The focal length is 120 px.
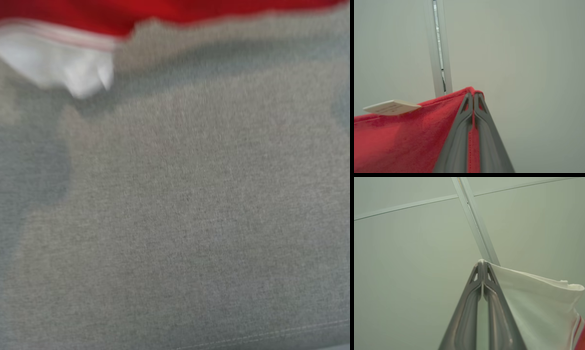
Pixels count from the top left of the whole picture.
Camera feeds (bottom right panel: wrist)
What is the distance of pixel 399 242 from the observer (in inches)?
19.04

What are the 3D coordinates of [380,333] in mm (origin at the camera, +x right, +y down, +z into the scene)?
(-315, 251, 434)

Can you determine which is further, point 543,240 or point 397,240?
point 543,240

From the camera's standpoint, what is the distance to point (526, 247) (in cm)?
59.1

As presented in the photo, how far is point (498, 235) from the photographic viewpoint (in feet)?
1.86

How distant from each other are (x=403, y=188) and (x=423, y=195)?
0.287ft

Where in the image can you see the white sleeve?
(536, 307)

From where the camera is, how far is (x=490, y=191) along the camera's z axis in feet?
1.89

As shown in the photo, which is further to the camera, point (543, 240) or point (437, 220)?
point (543, 240)

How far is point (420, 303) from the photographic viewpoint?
0.47 m

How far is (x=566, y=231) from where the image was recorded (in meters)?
0.65

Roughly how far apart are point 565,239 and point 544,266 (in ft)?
0.75

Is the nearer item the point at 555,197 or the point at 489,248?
the point at 489,248

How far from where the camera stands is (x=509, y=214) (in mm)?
590

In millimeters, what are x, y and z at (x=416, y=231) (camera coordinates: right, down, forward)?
(-221, -134, 500)

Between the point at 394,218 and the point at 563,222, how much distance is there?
0.89 metres

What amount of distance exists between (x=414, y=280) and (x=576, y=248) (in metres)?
0.89

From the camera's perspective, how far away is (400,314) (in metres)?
0.45
